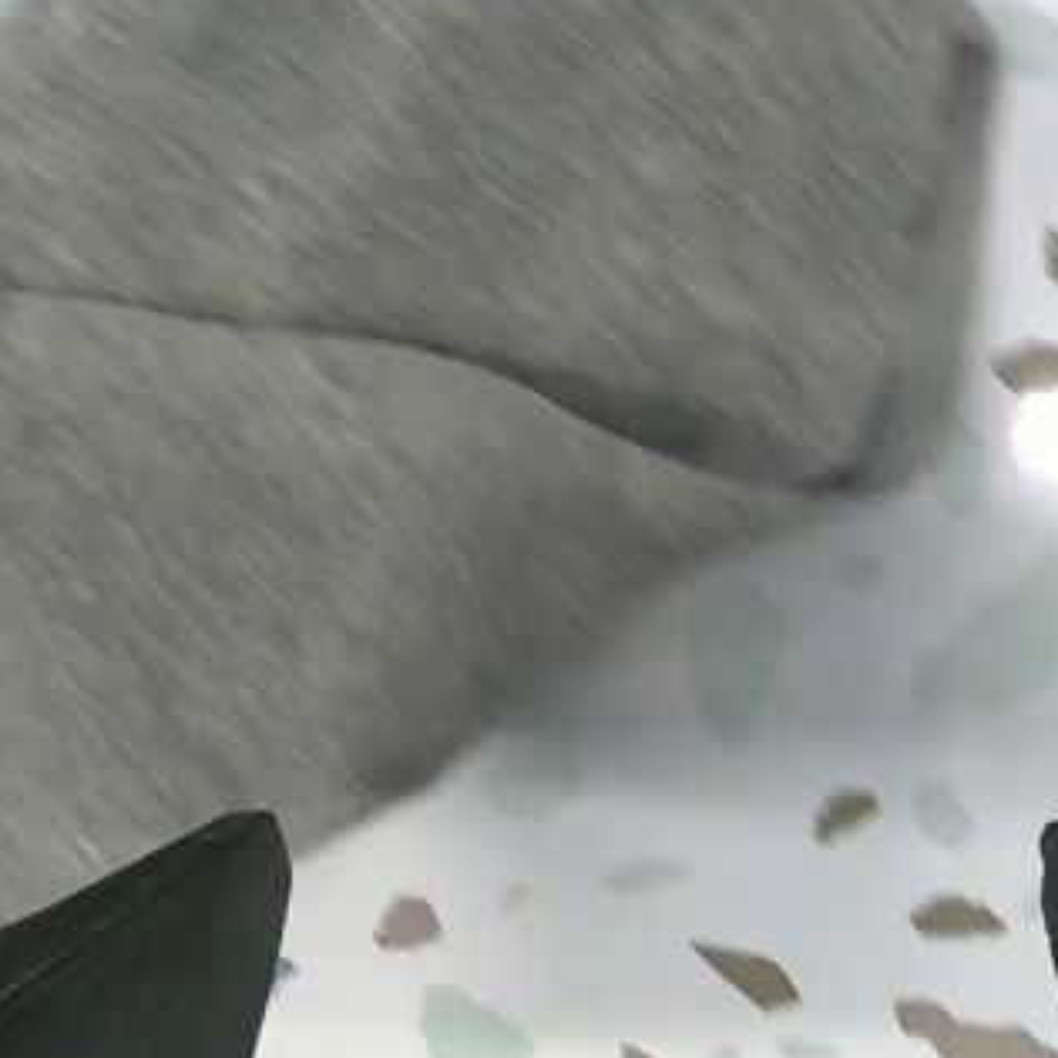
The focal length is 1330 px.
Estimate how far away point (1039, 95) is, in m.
0.138
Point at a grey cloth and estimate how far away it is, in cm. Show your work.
Location: (408, 250)
Edge pixels: (3, 22), (466, 743)
Size in the image = sqrt((466 - 3)^2 + (743 - 22)^2) = 857 px
Actual size ≈ 9.7 cm
Distance = focal length * actual size / size in the image = 1330 * 9.7 / 857 = 15.1 cm
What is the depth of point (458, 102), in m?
0.139
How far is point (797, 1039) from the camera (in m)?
0.202
